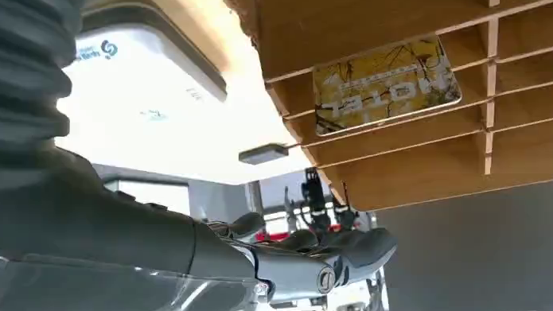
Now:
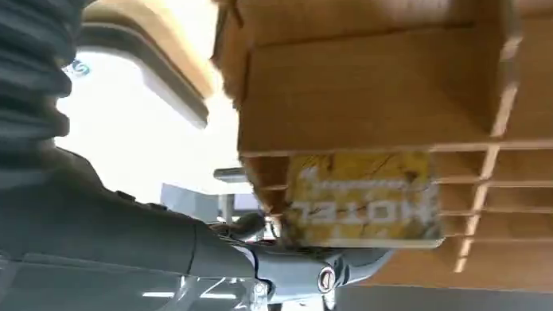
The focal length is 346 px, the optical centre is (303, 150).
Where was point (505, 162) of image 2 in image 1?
[509, 38]
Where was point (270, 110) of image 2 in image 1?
[286, 37]
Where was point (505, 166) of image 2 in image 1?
[509, 42]
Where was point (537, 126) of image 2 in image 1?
out of view
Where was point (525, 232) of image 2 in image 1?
[543, 113]
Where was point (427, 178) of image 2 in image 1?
[438, 56]
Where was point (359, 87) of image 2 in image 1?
out of view
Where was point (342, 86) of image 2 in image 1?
[346, 0]
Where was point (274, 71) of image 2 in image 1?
[282, 4]
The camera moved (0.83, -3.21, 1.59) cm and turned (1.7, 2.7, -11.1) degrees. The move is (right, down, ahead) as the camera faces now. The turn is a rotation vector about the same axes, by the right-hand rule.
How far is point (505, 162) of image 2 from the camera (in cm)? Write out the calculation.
In image 1: (509, 38)
Lens distortion: small
With the camera's turn undone = (509, 38) rotated by (-1.7, -2.7, 11.1) degrees = (502, 91)
Disparity in y = 91 - 162 = -71 px
Pixels from centre = 91 - 150 = -59 px
Depth = (focal length · move down - pixels from centre · move ahead) / disparity = (346 · (-3.21) - (-59) · 1.59) / (-71) = (-1110.66 - (-93.81)) / (-71) = -1016.85 / (-71) = 14.3 cm
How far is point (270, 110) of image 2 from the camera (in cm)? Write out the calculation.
In image 1: (286, 37)
Lens distortion: small
With the camera's turn undone = (286, 37) rotated by (-1.7, -2.7, 11.1) degrees = (291, 45)
Disparity in y = 45 - 110 = -65 px
Pixels from centre = 45 - 150 = -105 px
Depth = (focal length · move down - pixels from centre · move ahead) / disparity = (346 · (-3.21) - (-105) · 1.59) / (-65) = (-1110.66 - (-166.95)) / (-65) = -943.71 / (-65) = 14.5 cm
